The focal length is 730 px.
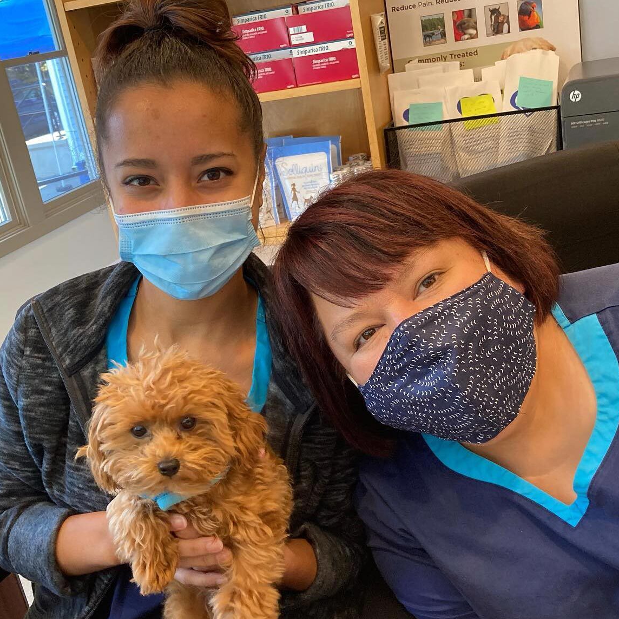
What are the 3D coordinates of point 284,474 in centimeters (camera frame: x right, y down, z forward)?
(-5, 30, 132)

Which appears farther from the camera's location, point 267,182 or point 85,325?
point 267,182

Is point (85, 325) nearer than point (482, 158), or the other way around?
point (85, 325)

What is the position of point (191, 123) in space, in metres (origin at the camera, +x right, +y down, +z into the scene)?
(-0.21, -0.33, 1.31)

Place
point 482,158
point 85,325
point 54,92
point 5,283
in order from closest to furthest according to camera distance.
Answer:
point 85,325, point 482,158, point 5,283, point 54,92

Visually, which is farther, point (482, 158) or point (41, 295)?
point (482, 158)

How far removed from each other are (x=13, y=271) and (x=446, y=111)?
3.31m

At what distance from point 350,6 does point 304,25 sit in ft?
0.76

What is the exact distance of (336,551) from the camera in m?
1.36

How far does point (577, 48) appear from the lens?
303 centimetres

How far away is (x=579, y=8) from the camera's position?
3.00 meters

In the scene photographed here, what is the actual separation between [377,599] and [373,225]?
0.69 metres

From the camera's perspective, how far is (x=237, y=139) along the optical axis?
1.38 metres

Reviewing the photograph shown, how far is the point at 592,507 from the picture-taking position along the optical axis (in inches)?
46.5

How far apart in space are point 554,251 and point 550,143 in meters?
1.36

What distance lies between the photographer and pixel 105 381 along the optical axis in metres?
1.34

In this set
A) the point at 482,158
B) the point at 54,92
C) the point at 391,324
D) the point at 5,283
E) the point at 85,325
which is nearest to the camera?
the point at 391,324

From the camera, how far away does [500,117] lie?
2811 millimetres

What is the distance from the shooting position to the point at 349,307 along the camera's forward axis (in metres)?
1.18

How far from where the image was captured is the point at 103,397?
115cm

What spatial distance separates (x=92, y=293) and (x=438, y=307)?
722mm

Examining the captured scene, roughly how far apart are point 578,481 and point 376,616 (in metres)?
0.43

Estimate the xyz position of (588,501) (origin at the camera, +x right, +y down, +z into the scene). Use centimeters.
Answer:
(46, 32, 119)
